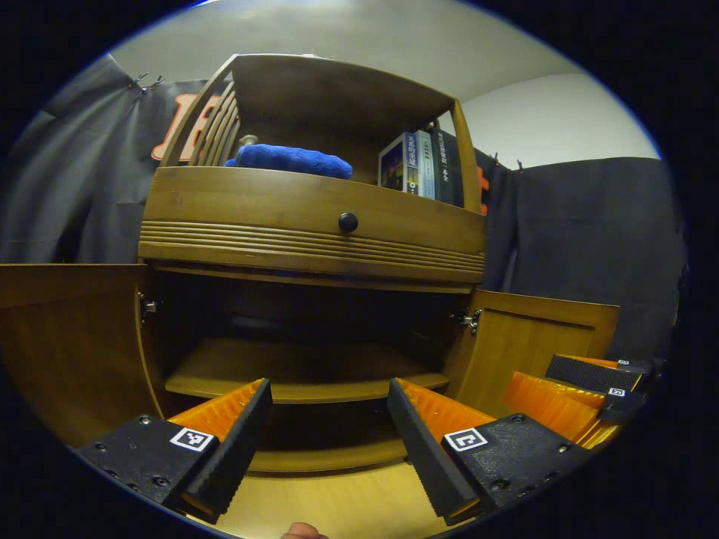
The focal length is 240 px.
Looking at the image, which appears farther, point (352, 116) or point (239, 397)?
point (352, 116)

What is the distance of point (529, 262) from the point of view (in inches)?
31.10

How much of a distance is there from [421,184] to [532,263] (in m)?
0.674

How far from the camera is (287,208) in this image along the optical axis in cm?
27.9

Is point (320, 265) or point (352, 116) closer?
point (320, 265)

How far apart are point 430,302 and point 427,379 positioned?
0.193 metres

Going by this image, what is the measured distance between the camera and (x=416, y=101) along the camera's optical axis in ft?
1.543

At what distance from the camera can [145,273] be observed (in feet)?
0.755

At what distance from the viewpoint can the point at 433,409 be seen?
0.104 m

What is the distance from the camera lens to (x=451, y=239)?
365 millimetres

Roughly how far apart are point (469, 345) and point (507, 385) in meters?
0.117

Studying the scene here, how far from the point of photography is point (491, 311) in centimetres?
34.4

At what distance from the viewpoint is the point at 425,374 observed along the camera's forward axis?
1.439 feet

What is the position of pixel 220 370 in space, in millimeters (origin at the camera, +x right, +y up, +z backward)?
(-244, -208, -342)

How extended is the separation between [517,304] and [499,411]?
0.195 meters

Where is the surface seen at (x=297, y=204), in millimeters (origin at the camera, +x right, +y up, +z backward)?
(-76, 93, -284)

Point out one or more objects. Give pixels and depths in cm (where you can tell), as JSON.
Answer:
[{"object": "blue cloth", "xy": [289, 159], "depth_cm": 30.7}, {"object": "knob", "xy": [347, 223], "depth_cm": 29.2}, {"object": "table", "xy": [332, 509]}]

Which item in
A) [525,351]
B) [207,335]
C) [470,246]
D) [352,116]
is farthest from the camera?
[352,116]
